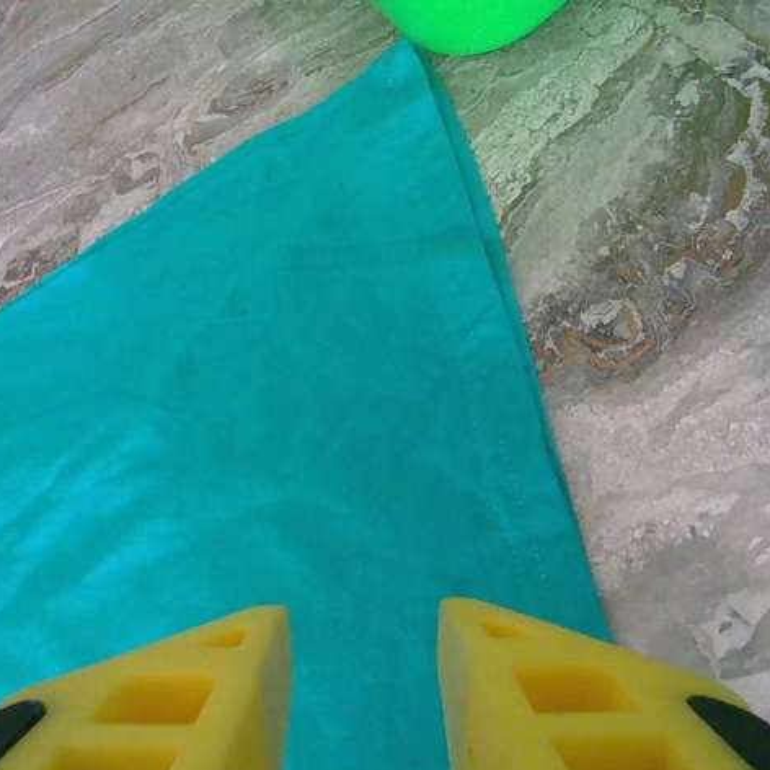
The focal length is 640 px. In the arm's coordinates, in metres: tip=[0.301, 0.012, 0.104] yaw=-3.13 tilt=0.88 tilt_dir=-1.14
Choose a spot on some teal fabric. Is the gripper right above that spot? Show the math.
Teal fabric: pixel (269, 398)
Going straight down, the gripper lands at: (511, 623)
Error right in the picture ≈ -0.075 m
Error up in the picture ≈ 0.073 m
Picture right, in the arm's axes = (cos(yaw), sin(yaw)) = (cos(-3.13), sin(-3.13)) = (-1.000, -0.012)
Picture up, in the arm's axes = (-sin(yaw), cos(yaw)) = (0.012, -1.000)
Move = error right × picture right + error up × picture up = -0.075 × (-1.000, -0.012) + 0.073 × (0.012, -1.000) = (0.076, -0.072) m
Target = tip + move = (0.301, 0.012) + (0.076, -0.072) = (0.377, -0.060) m
Length of the move = √(0.076² + (-0.072)²) = 0.105 m
Lined up (within 0.02 m)? 0.105 ≥ 0.02, so no
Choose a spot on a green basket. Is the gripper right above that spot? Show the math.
Green basket: pixel (444, 25)
Going straight down, the gripper lands at: (511, 623)
Error right in the picture ≈ 0.004 m
Error up in the picture ≈ 0.178 m
Picture right, in the arm's axes = (cos(yaw), sin(yaw)) = (cos(-3.13), sin(-3.13)) = (-1.000, -0.012)
Picture up, in the arm's axes = (-sin(yaw), cos(yaw)) = (0.012, -1.000)
Move = error right × picture right + error up × picture up = 0.004 × (-1.000, -0.012) + 0.178 × (0.012, -1.000) = (-0.002, -0.178) m
Target = tip + move = (0.301, 0.012) + (-0.002, -0.178) = (0.299, -0.166) m
Length of the move = √((-0.002)² + (-0.178)²) = 0.178 m
Lined up (within 0.02 m)? 0.178 ≥ 0.02, so no
